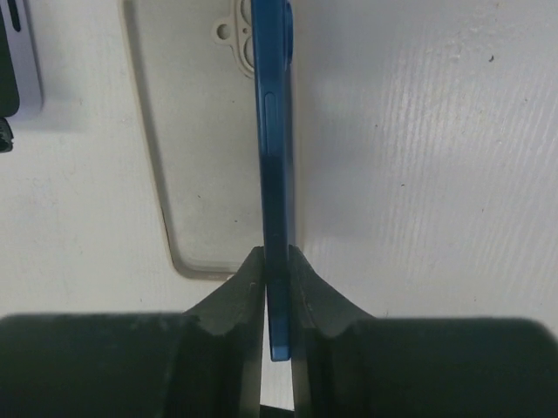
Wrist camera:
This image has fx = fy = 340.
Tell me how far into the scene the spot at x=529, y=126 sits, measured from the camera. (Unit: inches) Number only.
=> 6
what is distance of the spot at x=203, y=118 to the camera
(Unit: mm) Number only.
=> 170
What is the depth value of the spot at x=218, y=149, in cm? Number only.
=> 17
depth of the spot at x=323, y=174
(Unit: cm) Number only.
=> 17
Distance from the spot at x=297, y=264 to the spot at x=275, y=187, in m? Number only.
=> 0.03
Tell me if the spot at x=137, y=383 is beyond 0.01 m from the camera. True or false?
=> true
